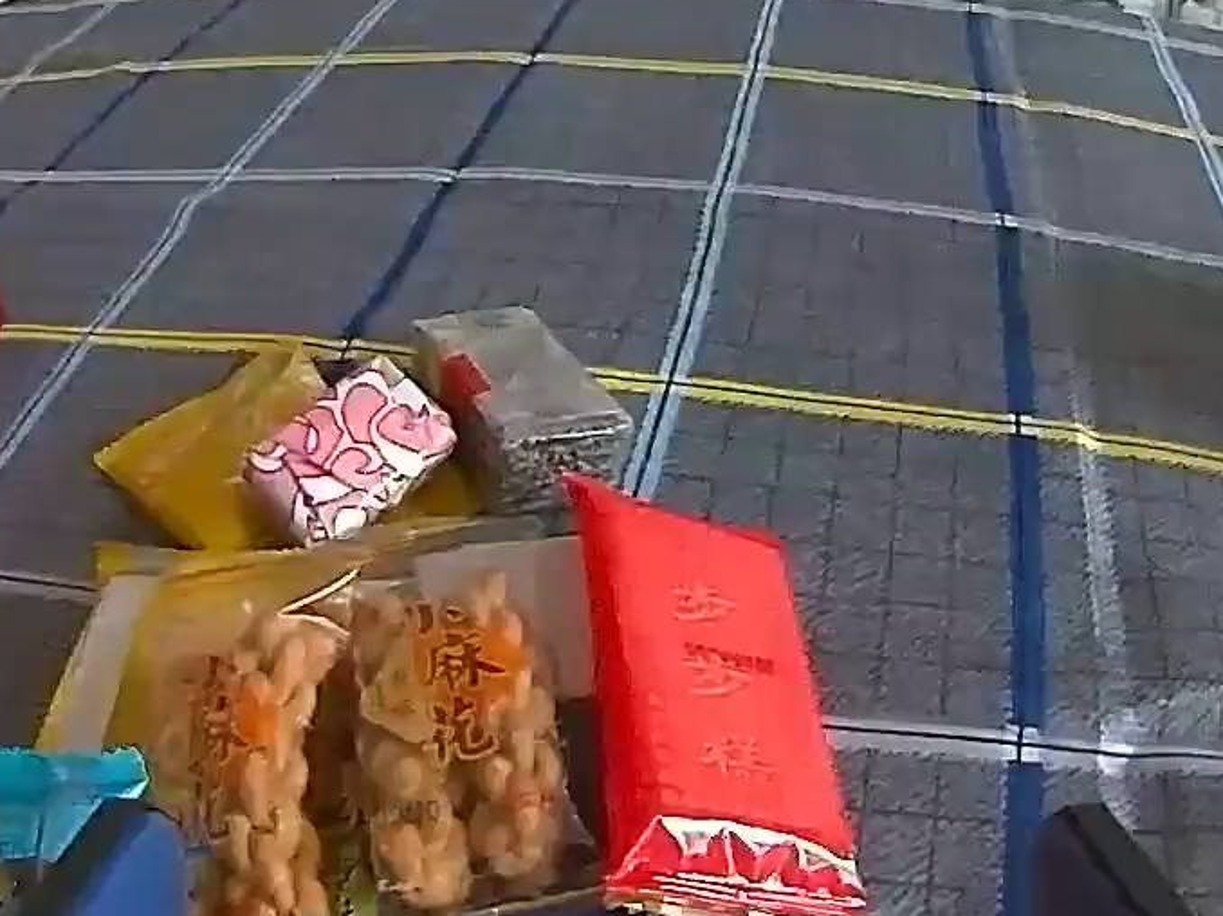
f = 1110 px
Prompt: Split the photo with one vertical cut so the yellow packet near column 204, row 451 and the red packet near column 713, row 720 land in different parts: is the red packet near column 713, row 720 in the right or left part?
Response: right

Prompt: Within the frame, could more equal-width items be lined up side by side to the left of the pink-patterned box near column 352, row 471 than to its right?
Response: no

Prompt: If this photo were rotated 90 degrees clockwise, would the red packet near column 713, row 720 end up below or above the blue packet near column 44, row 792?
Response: below

